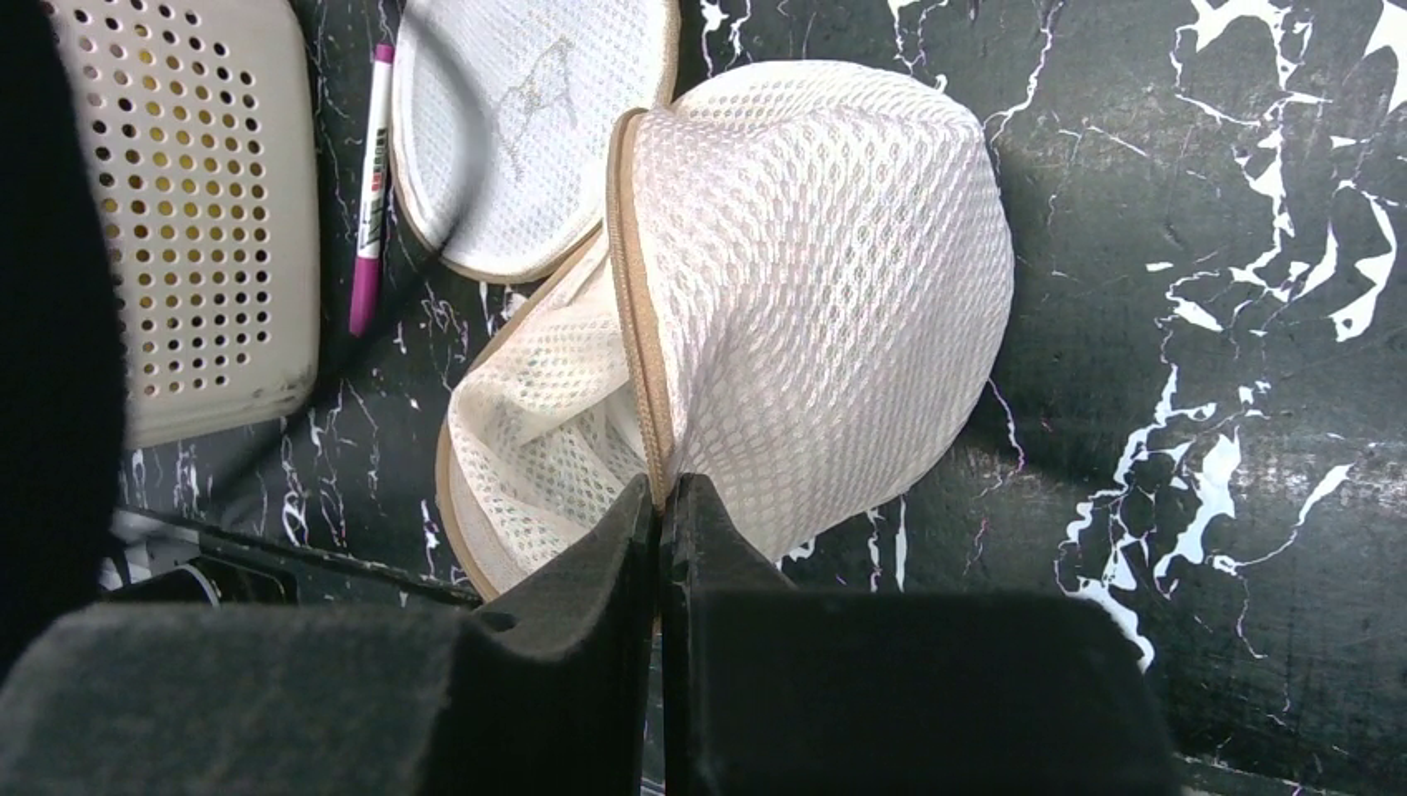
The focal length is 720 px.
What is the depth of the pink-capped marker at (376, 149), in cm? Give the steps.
True size ≈ 13.9 cm
Edges: (361, 334), (386, 45)
Size in pixels = √((386 - 361)² + (334 - 45)²) = 290 px
Depth = focal length · true size / size in pixels = 720 · 13.9 / 290 = 34.5 cm
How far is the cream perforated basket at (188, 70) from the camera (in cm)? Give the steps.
True size ≈ 9.3 cm
Edges: (104, 221), (314, 181)
Size in pixels = √((314 - 104)² + (221 - 181)²) = 214 px
Depth = focal length · true size / size in pixels = 720 · 9.3 / 214 = 31.3 cm
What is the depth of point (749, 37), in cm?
24.6
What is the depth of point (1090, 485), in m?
0.215
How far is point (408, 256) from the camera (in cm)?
35.4
